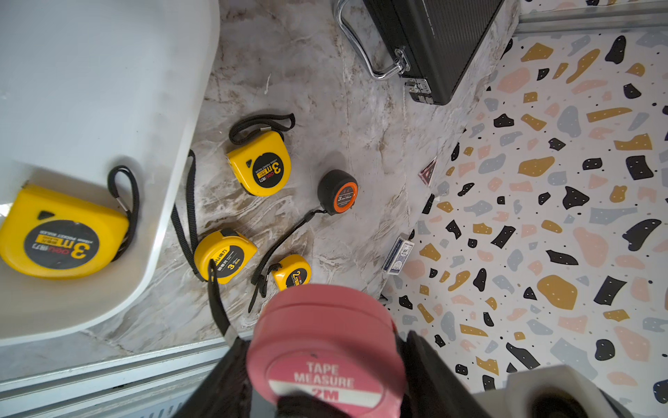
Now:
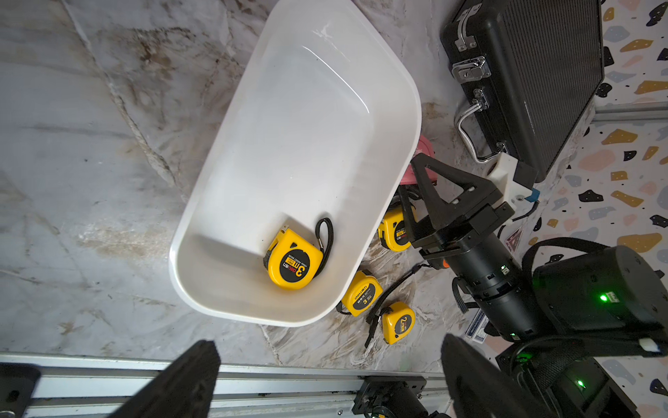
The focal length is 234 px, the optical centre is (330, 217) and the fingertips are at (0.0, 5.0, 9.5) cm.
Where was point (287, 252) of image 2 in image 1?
[35, 226]
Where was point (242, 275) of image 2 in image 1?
out of view
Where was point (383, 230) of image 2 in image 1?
[235, 172]
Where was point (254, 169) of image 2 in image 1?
out of view
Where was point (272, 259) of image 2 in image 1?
[5, 241]
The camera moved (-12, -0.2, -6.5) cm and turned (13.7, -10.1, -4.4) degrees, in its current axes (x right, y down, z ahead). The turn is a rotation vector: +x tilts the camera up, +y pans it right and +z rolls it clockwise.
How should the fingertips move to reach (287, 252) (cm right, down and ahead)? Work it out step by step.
Same point in image 1: (35, 226)
Lens distortion: small
Corrected for the turn = (35, 226) rotated by (-13.7, 10.1, 4.4) degrees = (116, 259)
Parallax in x = 116 - 287 = -171 px
Pixels from centre = 116 - 330 = -214 px
Depth = (focal length * move right - pixels from centre * move ahead) / parallax = (234 * (-12) - (-214) * (-6.5)) / (-171) = (-2808 - 1391) / (-171) = -4199 / (-171) = 24.6 cm
Right of the camera ≈ -4.4 cm
Down from the camera ≈ 3.4 cm
From the fingertips = (right, down, depth) - fingertips = (-4.4, 3.4, 24.6) - (0.0, 5.0, 9.5) = (-4.4, -1.6, 15.1) cm
Between the fingers? no
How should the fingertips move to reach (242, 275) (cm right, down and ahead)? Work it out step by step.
Same point in image 1: out of view, so can't triangulate
Depth by eye ≈ 24.4 cm
Right of the camera ≈ -9.1 cm
Down from the camera ≈ 5.6 cm
From the fingertips = (right, down, depth) - fingertips = (-9.1, 5.6, 24.4) - (0.0, 5.0, 9.5) = (-9.1, 0.6, 14.9) cm
Between the fingers? no
